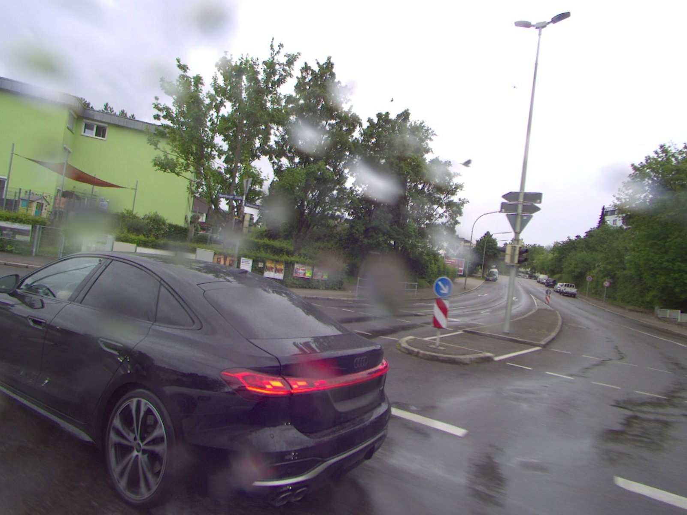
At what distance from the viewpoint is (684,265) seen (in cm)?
3268

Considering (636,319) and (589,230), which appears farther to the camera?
(589,230)

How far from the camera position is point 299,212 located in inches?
1184

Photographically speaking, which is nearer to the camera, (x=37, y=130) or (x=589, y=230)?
(x=37, y=130)

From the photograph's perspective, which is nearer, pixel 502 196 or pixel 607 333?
pixel 502 196

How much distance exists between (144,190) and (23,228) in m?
19.8

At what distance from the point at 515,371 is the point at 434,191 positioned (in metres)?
34.6

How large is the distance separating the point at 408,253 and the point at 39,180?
30.2 metres

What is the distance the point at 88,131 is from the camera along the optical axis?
39.0 m

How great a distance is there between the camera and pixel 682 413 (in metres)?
6.74

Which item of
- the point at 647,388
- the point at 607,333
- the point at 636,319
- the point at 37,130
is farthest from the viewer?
the point at 636,319

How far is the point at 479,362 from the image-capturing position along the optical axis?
28.6ft

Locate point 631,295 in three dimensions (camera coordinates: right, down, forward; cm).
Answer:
(3163, 408, 4623)

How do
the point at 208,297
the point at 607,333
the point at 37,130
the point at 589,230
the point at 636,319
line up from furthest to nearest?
the point at 589,230 > the point at 636,319 > the point at 37,130 > the point at 607,333 > the point at 208,297

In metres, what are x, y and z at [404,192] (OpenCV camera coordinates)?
(5.34, -5.38, 36.97)

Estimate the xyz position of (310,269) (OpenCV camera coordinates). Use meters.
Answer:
(-1.84, 0.64, 23.81)

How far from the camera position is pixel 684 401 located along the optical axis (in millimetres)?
7650

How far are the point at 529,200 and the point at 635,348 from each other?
724 cm

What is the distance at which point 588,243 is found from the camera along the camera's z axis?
239ft

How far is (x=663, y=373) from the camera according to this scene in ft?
34.8

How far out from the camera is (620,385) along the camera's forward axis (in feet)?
27.7

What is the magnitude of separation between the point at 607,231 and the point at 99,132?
245ft

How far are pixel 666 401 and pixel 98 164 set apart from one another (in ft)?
132
